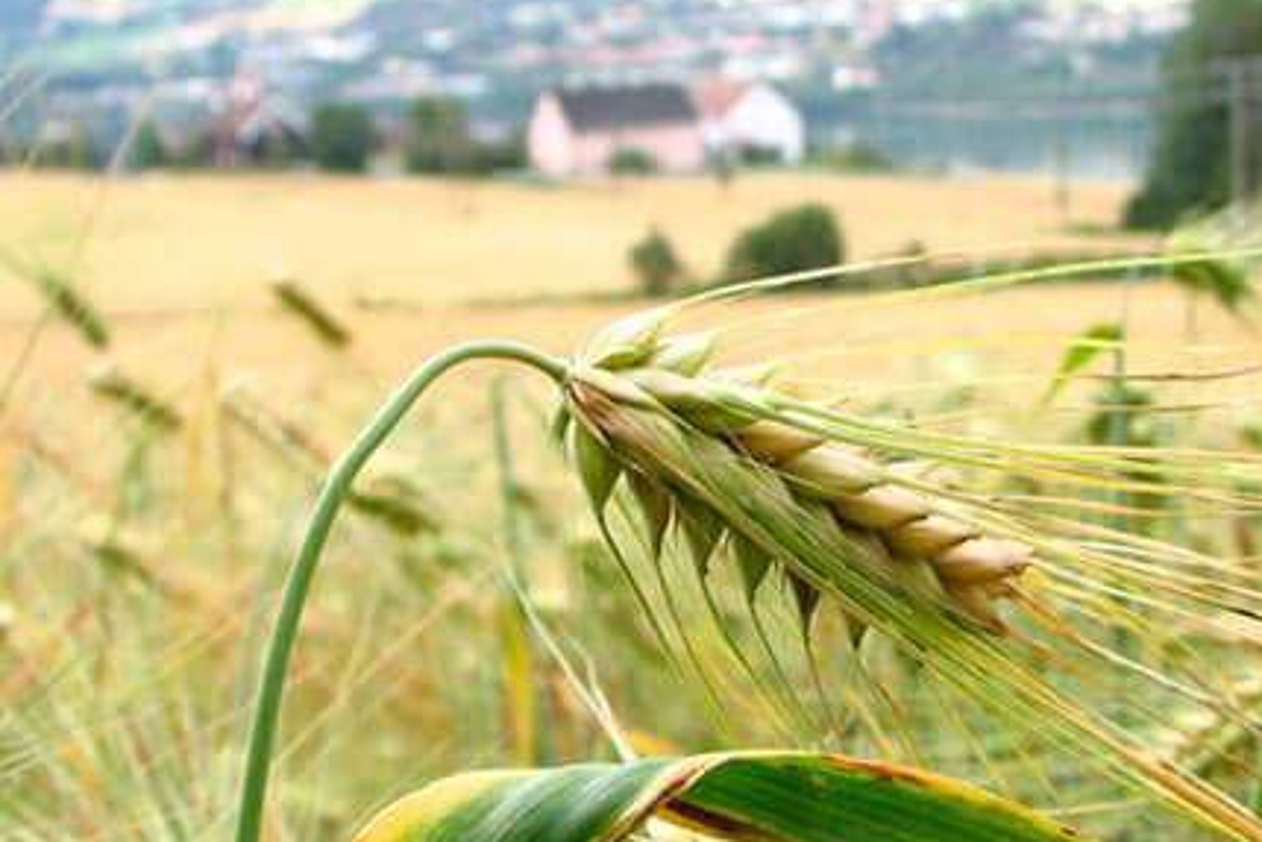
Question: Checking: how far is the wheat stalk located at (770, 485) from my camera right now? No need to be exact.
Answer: 348 mm, roughly.

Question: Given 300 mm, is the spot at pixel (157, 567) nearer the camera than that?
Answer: nope

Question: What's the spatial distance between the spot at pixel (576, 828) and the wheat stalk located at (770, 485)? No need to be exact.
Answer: Looks like 53 mm.

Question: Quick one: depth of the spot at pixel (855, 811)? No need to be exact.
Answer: The depth is 340 mm.

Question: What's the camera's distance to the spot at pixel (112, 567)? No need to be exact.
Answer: 541 mm or so.

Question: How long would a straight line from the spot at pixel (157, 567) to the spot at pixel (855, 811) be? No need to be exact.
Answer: ~259 mm

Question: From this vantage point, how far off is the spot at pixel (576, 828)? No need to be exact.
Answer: Roughly 339 mm from the viewpoint.

